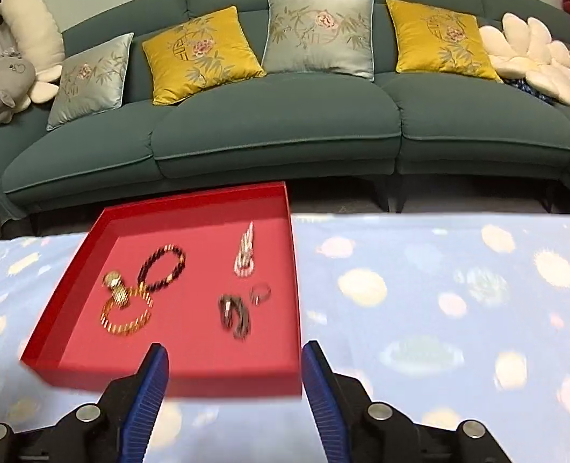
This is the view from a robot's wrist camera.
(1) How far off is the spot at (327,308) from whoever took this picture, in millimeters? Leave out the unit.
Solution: 294
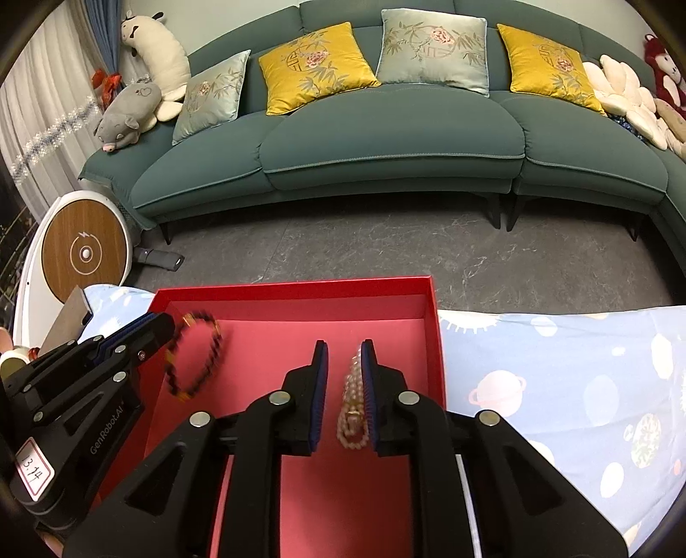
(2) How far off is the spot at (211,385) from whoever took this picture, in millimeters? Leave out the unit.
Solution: 189
